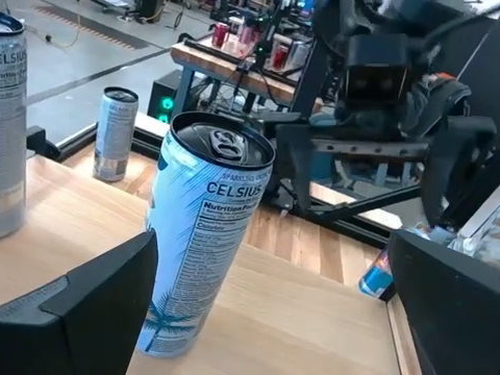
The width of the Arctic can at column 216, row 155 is 0.051 m.
